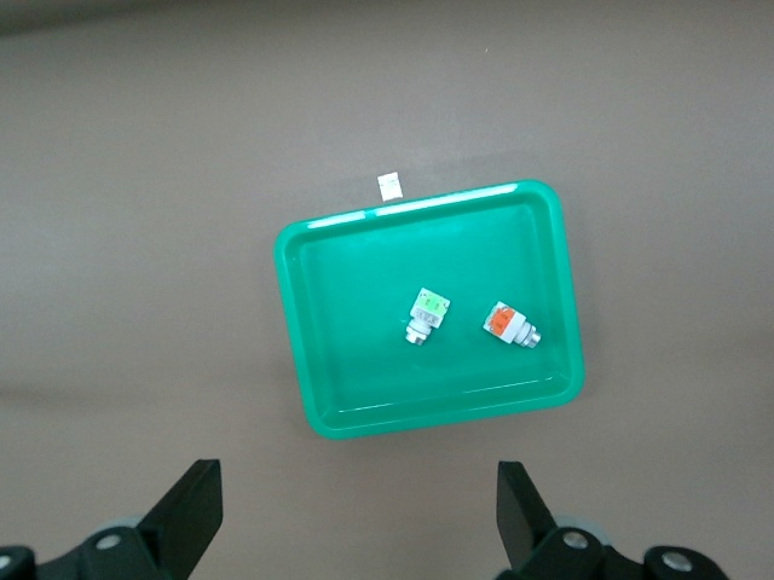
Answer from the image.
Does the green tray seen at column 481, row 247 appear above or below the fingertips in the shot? In the shot, the green tray seen at column 481, row 247 is above the fingertips.
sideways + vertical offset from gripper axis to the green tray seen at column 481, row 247 It's 4.6 in to the right and 3.3 in up.
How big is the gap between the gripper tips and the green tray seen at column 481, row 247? I'd put it at 16.8 in.
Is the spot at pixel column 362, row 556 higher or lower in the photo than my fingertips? The spot at pixel column 362, row 556 is lower in the photo.
